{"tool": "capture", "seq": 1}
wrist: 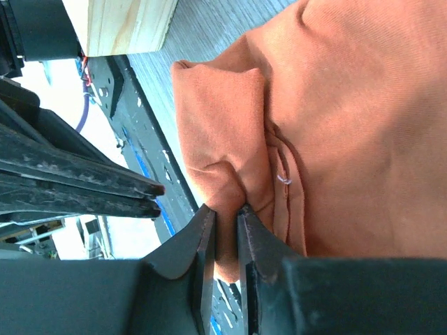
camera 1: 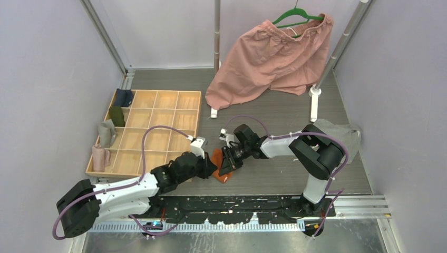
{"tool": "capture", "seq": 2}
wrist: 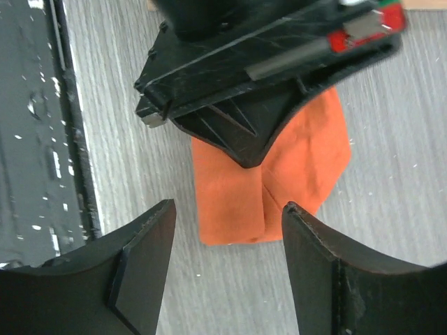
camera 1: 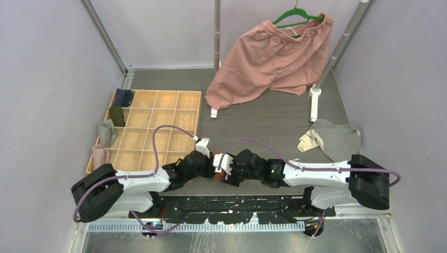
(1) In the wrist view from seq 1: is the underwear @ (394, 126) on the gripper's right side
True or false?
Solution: True
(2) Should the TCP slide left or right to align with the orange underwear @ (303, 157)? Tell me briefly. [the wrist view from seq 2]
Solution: Should be right.
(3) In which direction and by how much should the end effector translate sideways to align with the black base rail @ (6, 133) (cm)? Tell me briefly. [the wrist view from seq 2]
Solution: About 14.2 centimetres to the left, I think.
